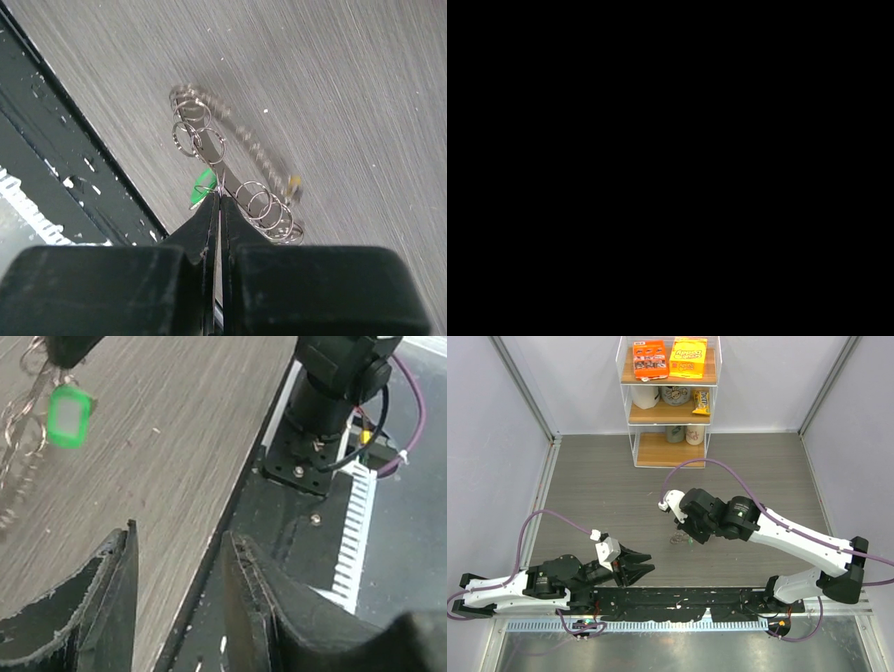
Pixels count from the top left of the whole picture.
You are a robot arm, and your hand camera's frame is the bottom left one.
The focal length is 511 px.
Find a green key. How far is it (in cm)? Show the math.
Location: (69, 415)
Endpoints: (47, 411), (88, 422)
Apparent size = sqrt((88 - 47)^2 + (422 - 411)^2) = 42 px
True size ≈ 2.2 cm
Distance = focal length * true size / apparent size = 511 * 2.2 / 42 = 26.8 cm
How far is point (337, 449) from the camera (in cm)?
54.8
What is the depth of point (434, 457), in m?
0.580
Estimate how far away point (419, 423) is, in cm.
61.1
